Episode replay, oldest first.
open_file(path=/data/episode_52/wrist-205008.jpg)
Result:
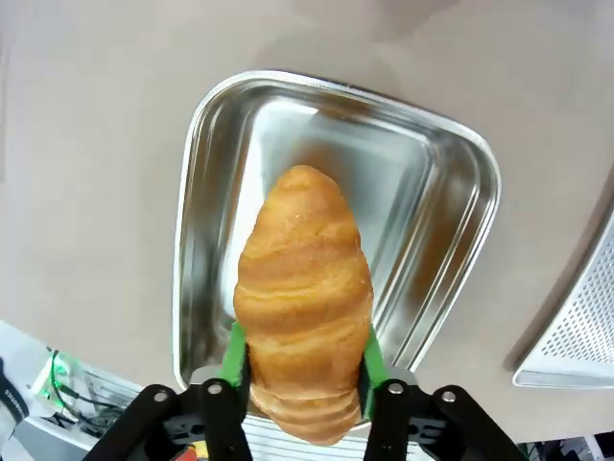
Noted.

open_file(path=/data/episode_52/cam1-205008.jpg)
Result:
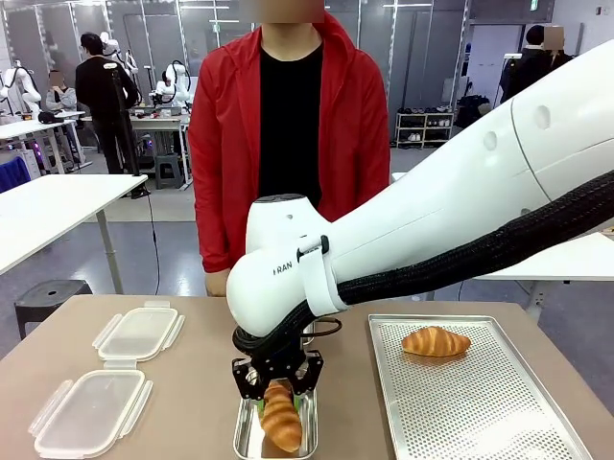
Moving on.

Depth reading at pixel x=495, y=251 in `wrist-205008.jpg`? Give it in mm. 201 millimeters
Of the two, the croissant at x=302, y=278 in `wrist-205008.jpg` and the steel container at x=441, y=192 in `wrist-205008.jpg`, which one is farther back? the steel container
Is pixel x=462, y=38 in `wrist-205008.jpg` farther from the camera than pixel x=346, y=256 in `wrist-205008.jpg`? yes
